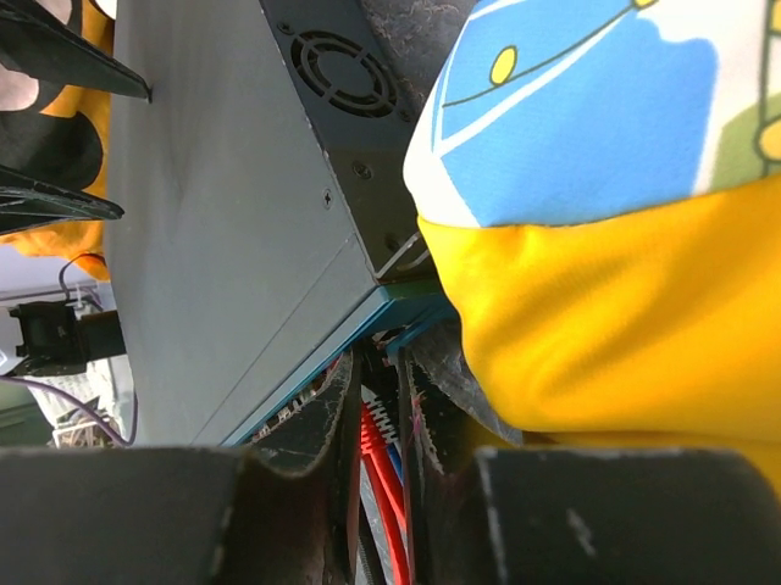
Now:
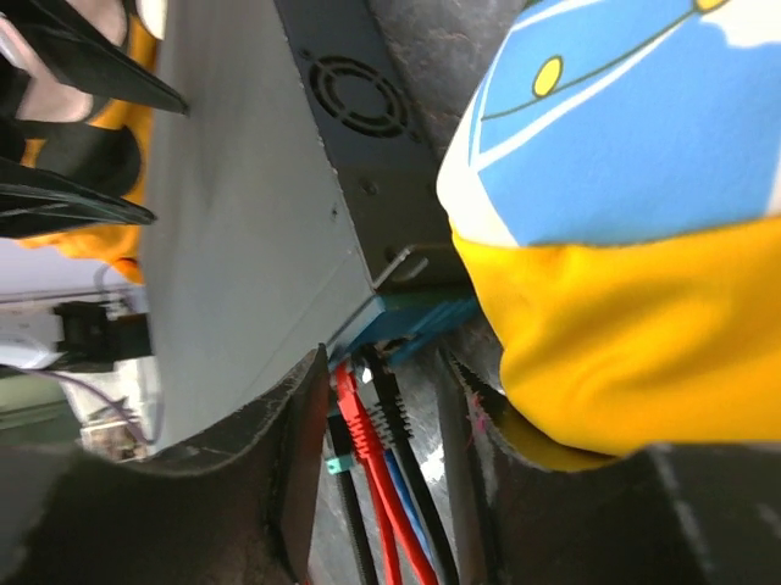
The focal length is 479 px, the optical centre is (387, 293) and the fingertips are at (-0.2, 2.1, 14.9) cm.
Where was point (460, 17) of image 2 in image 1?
out of view
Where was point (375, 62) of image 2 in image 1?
[357, 37]
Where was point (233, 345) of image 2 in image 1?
[217, 342]
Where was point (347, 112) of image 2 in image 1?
[333, 91]
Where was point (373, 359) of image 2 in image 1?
[371, 351]
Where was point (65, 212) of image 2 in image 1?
[23, 209]
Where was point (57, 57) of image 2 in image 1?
[4, 42]
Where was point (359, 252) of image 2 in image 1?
[358, 240]
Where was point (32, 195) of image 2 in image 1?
out of view
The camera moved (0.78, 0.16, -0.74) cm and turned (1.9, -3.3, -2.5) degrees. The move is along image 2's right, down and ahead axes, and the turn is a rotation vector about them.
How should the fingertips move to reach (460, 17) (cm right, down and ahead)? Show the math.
Match in image 1: out of view, so can't triangulate
Depth by eye ~ 16.0 cm
Right of the camera = (x - centre x) * depth / focal length = (460 - 387) * 16.0 / 479 = 2.4 cm
Down from the camera = (y - centre y) * depth / focal length = (17 - 293) * 16.0 / 479 = -9.2 cm
Offset = (right, down, depth) - fingertips = (2.4, -9.2, 16.0) - (-0.2, 2.1, 14.9) = (2.6, -11.3, 1.1) cm
Between the fingers? no
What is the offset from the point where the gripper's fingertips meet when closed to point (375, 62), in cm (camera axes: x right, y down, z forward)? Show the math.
Match in image 1: (357, 37)
Lens distortion: small
Corrected for the turn = (357, 37) rotated by (-1.9, 3.3, 2.5) degrees = (396, 57)
Shift in x = 396 - 375 = 21 px
Pixels from centre = 396 - 387 = 9 px
Depth = (focal length * move right - pixels from centre * move ahead) / shift = (479 * 0.78 - 9 * (-0.74)) / 21 = (373.62 - (-6.66)) / 21 = 380.28 / 21 = 18.1 cm
Right of the camera = (x - centre x) * depth / focal length = (375 - 387) * 18.1 / 479 = -0.5 cm
Down from the camera = (y - centre y) * depth / focal length = (62 - 293) * 18.1 / 479 = -8.7 cm
Offset = (right, down, depth) - fingertips = (-0.5, -8.7, 18.1) - (-0.2, 2.1, 14.9) = (-0.3, -10.8, 3.2) cm
Between the fingers? no
